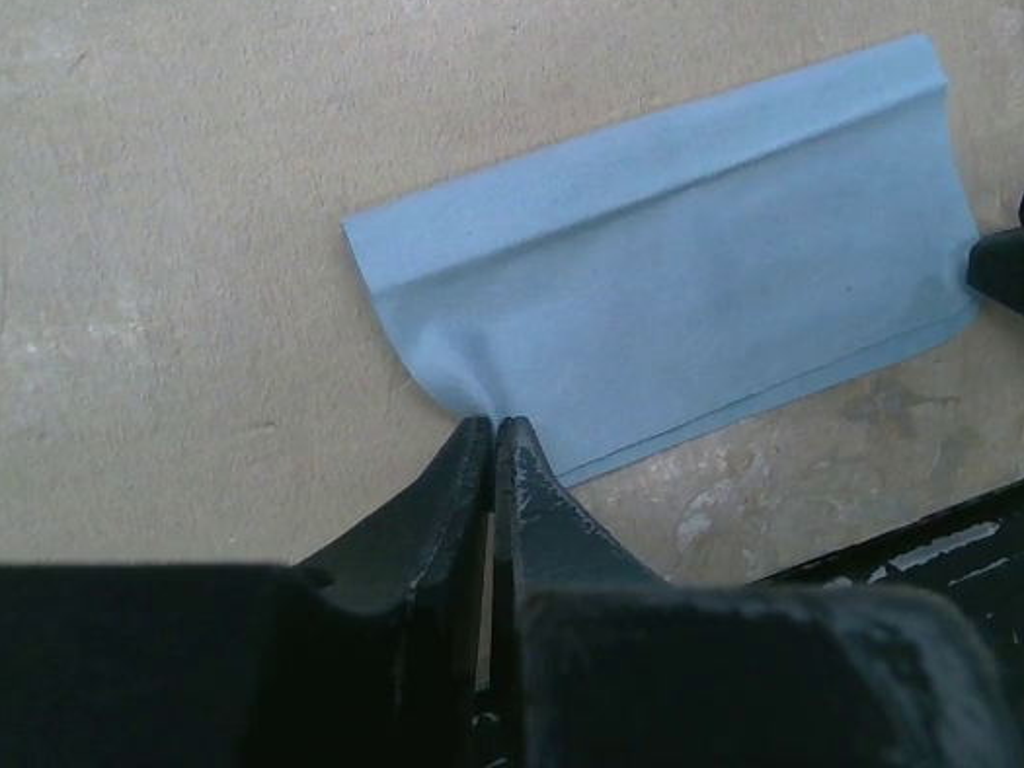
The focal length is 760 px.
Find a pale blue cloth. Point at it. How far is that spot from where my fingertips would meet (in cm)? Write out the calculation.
Where the fingertips would meet: at (494, 434), depth ≈ 14.8 cm
Pale blue cloth: at (654, 279), depth ≈ 16.2 cm
Forward = object depth - fingertip depth = 16.2 - 14.8 = 1.4 cm
Right of the fingertips ≈ 3.3 cm
Down from the fingertips ≈ -3.1 cm
Distance = √(forward² + right² + down²) = √(1.4² + 3.3² + (-3.1)²) = 4.7 cm
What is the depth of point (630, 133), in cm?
16.1
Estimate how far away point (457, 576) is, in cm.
7.7
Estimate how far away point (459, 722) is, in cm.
7.8
